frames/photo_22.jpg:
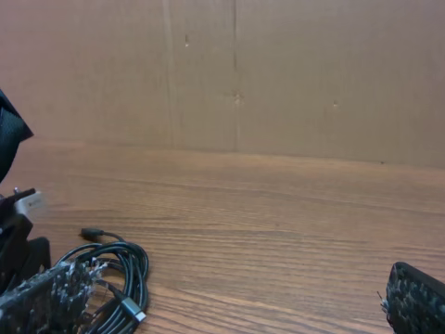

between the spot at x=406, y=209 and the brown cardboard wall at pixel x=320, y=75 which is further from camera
the brown cardboard wall at pixel x=320, y=75
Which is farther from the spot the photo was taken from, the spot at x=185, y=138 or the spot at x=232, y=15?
the spot at x=185, y=138
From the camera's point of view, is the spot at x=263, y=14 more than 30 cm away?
yes
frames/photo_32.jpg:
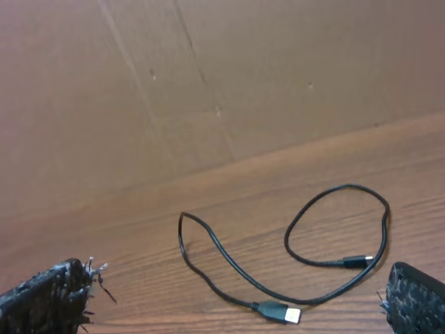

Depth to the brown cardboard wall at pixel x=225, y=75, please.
approx. 58.6 cm
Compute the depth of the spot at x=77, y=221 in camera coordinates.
approx. 68.4 cm
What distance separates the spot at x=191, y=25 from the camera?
approx. 55.9 cm
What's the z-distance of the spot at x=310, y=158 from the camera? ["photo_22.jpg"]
approx. 60.7 cm
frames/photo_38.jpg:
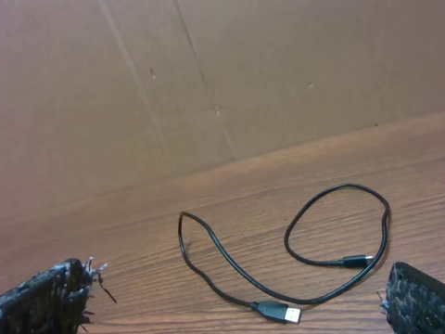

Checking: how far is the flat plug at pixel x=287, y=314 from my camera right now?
approx. 28.2 cm
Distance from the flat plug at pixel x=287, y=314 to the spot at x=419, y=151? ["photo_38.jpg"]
approx. 32.8 cm
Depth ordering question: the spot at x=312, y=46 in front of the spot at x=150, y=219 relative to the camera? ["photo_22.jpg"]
no
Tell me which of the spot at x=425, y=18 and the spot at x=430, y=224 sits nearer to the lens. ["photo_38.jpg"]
the spot at x=430, y=224
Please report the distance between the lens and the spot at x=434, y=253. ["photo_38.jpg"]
approx. 27.9 cm
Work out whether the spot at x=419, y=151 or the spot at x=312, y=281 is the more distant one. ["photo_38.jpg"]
the spot at x=419, y=151
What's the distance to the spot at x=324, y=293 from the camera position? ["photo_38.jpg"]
approx. 28.9 cm
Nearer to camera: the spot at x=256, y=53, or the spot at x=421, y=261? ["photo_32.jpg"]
the spot at x=421, y=261
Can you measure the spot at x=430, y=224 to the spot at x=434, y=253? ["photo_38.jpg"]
approx. 4.4 cm
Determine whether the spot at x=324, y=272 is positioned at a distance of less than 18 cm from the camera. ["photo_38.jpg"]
no
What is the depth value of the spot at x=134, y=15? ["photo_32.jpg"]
approx. 57.2 cm
